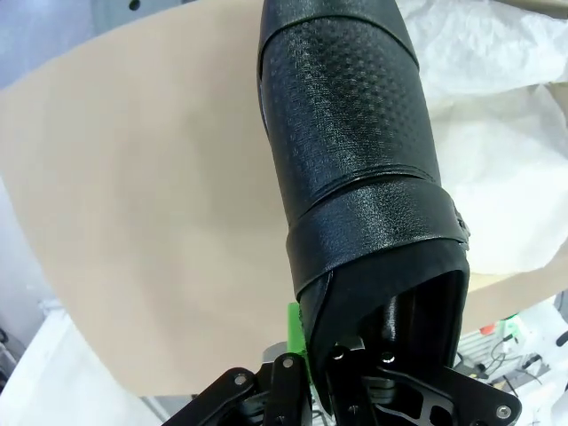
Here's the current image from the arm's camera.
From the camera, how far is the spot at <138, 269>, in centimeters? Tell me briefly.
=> The spot at <138, 269> is at a depth of 41.9 centimeters.
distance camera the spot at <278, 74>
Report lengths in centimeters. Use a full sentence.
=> The z-distance from the camera to the spot at <278, 74> is 11.5 centimeters.
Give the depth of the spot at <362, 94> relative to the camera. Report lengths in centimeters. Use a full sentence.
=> The picture puts the spot at <362, 94> at a depth of 10.4 centimeters.
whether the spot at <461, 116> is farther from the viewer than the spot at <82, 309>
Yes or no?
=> no
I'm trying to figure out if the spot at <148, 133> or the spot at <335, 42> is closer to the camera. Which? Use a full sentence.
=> Of the spot at <148, 133> and the spot at <335, 42>, the lower depth value goes to the spot at <335, 42>.
